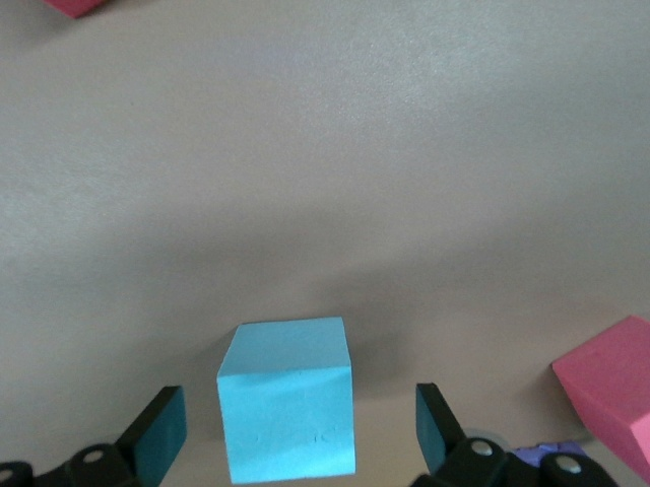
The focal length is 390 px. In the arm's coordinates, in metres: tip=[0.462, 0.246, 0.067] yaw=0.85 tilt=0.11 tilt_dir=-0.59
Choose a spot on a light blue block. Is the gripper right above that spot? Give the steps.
Light blue block: at (286, 401)
Going straight down, the gripper lands at: (302, 367)
Error right in the picture ≈ -0.008 m
Error up in the picture ≈ -0.014 m
Picture right, in the arm's axes = (cos(yaw), sin(yaw)) = (cos(0.85), sin(0.85)) = (0.660, 0.751)
Picture up, in the arm's axes = (-sin(yaw), cos(yaw)) = (-0.751, 0.660)
Move = error right × picture right + error up × picture up = -0.008 × (0.660, 0.751) + (-0.014) × (-0.751, 0.660) = (0.005, -0.015) m
Goal = tip + move = (0.462, 0.246) + (0.005, -0.015) = (0.467, 0.231) m
Length of the move = √(0.005² + (-0.015)²) = 0.016 m
Lined up (within 0.02 m)? 0.016 < 0.02, so yes
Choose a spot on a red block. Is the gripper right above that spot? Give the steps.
Red block: at (609, 390)
Going straight down, the gripper lands at: (302, 367)
Error right in the picture ≈ 0.164 m
Error up in the picture ≈ -0.031 m
Picture right, in the arm's axes = (cos(yaw), sin(yaw)) = (cos(0.85), sin(0.85)) = (0.660, 0.751)
Picture up, in the arm's axes = (-sin(yaw), cos(yaw)) = (-0.751, 0.660)
Move = error right × picture right + error up × picture up = 0.164 × (0.660, 0.751) + (-0.031) × (-0.751, 0.660) = (0.132, 0.103) m
Goal = tip + move = (0.462, 0.246) + (0.132, 0.103) = (0.594, 0.349) m
Length of the move = √(0.132² + 0.103²) = 0.167 m
Lined up (within 0.02 m)? 0.167 ≥ 0.02, so no
